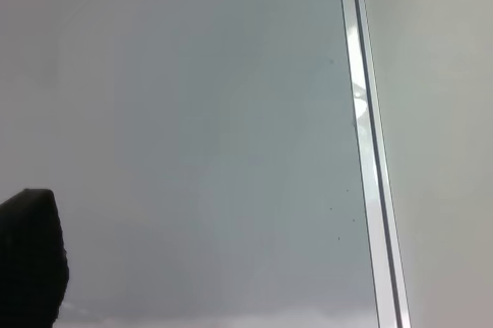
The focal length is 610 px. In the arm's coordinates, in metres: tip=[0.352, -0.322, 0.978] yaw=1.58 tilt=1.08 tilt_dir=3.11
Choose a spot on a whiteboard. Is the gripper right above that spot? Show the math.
Whiteboard: pixel (168, 44)
Going straight down, the gripper lands: below the picture
Offset right in the picture ≈ -0.089 m
Offset up in the picture ≈ 0.248 m
Picture right, in the arm's axes = (cos(yaw), sin(yaw)) = (cos(1.58), sin(1.58)) = (-0.009, 1.000)
Picture up, in the arm's axes = (-sin(yaw), cos(yaw)) = (-1.000, -0.009)
Move = offset right × picture right + offset up × picture up = -0.089 × (-0.009, 1.000) + 0.248 × (-1.000, -0.009) = (-0.247, -0.091) m
Goal = tip + move = (0.352, -0.322) + (-0.247, -0.091) = (0.105, -0.413) m
Distance to move = √((-0.247)² + (-0.091)²) = 0.263 m
Lined up (within 0.02 m)? 0.263 ≥ 0.02, so no
